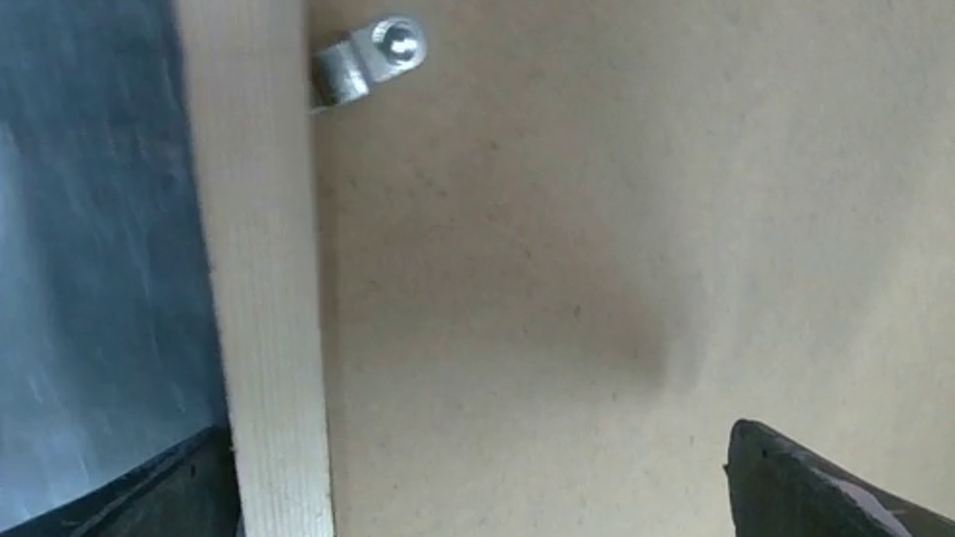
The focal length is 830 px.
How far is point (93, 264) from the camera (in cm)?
12.8
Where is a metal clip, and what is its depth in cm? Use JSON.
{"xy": [376, 54], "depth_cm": 11.9}
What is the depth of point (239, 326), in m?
0.129
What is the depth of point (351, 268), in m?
0.135
